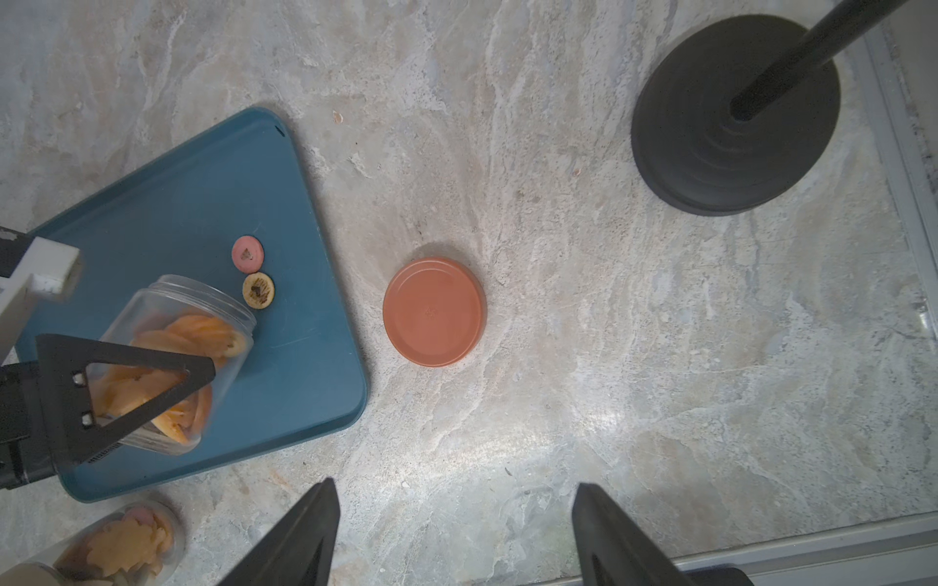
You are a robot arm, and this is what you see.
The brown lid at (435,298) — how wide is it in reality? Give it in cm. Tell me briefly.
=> Just about 8.3cm.
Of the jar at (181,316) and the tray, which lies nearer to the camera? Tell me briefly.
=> Pretty sure it's the jar.
